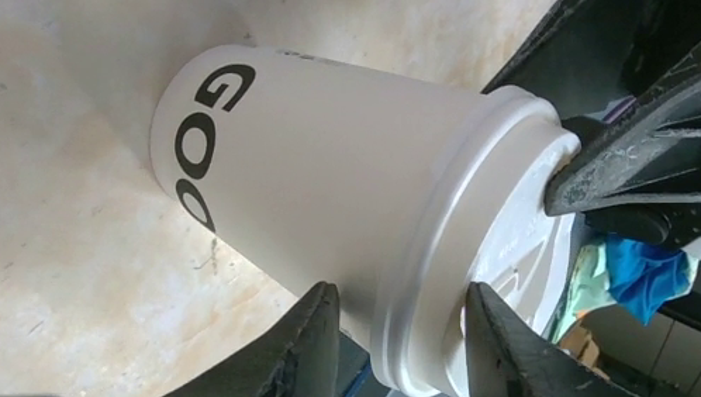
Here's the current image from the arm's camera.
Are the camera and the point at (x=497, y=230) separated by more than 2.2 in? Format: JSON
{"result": true}

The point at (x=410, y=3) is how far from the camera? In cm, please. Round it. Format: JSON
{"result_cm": 29}

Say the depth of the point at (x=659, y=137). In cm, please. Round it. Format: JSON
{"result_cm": 16}

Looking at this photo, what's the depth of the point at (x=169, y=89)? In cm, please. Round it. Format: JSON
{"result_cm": 20}

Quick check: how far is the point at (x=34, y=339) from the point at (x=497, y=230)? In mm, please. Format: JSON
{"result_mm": 149}

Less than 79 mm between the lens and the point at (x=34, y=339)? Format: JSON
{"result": false}

